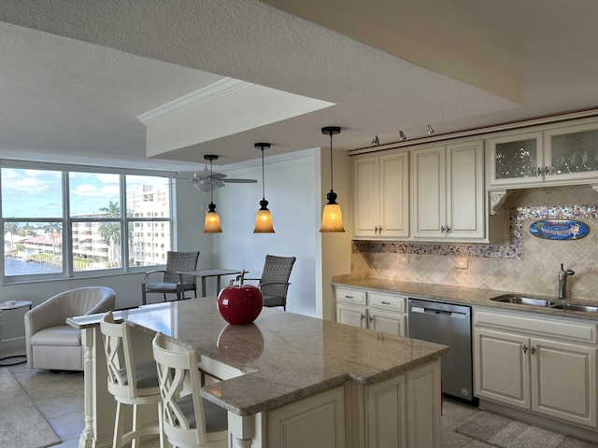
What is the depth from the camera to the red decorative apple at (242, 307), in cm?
277.9
